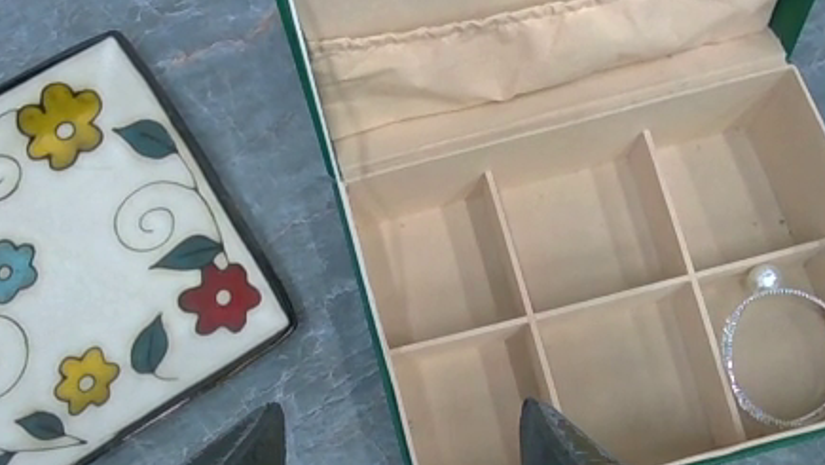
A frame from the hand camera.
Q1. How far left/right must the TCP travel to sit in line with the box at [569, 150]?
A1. Right by 0.083 m.

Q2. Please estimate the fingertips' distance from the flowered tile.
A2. About 0.318 m.

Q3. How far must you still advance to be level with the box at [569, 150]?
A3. About 0.228 m.

